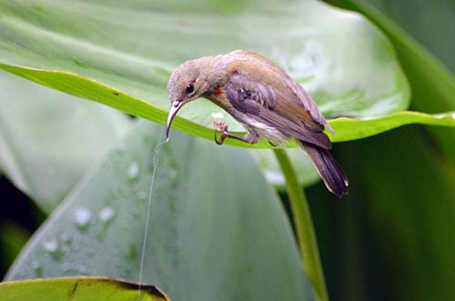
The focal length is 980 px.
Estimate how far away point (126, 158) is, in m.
0.490
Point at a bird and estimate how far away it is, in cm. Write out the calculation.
Position in the image: (258, 106)
Edges: (184, 63), (348, 181)
Apparent size = √((348 − 184)² + (181 − 63)²) = 202 px
Actual size ≈ 9.0 cm
Depth = focal length × actual size / apparent size = 980 × 9.0 / 202 = 43.7 cm
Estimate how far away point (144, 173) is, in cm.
49.2
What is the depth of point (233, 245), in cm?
48.4
